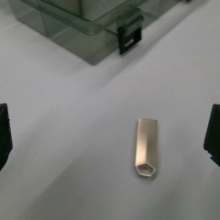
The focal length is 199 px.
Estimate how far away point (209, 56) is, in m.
0.17
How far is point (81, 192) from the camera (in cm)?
10.8
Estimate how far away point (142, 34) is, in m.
0.19
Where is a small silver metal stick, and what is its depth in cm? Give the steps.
Position in the image: (146, 148)
Edge pixels: (136, 147), (157, 147)
Size in the image = 157 - 136 = 21 px
Physical size ≈ 1.3 cm
Depth = focal length × physical size / size in the image = 199 × 1.3 / 21 = 12.3 cm
